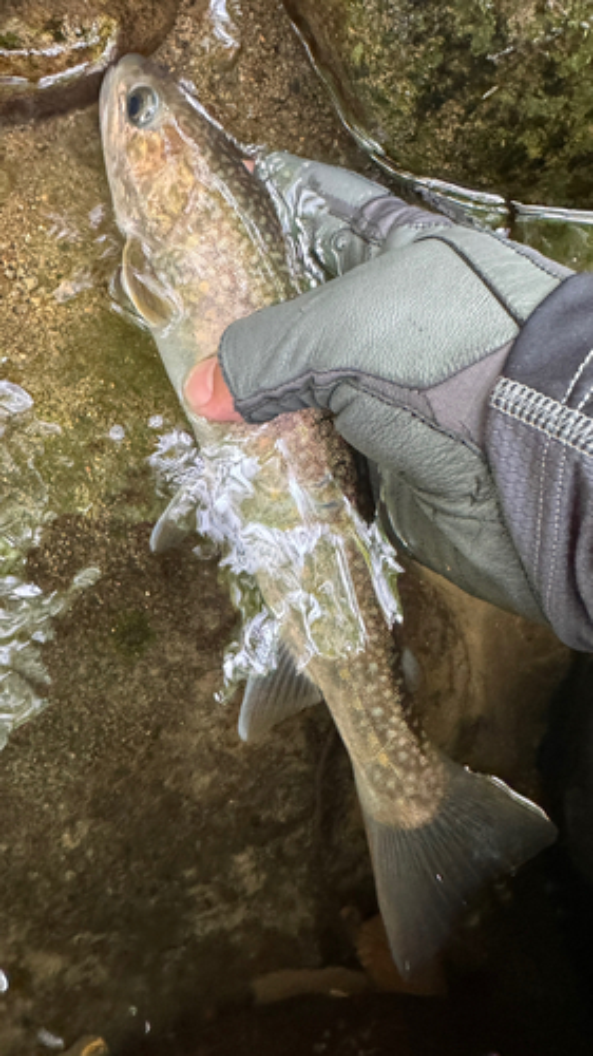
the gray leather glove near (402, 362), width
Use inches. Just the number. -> 4.5
